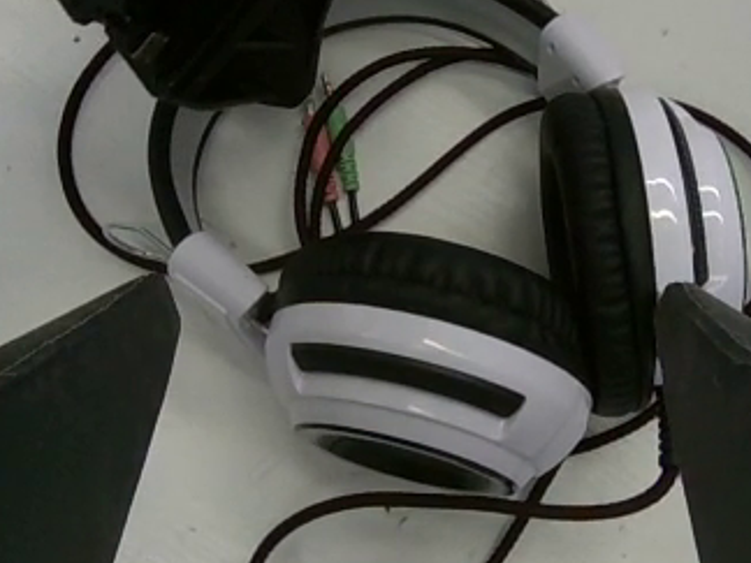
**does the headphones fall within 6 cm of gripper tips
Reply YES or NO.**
NO

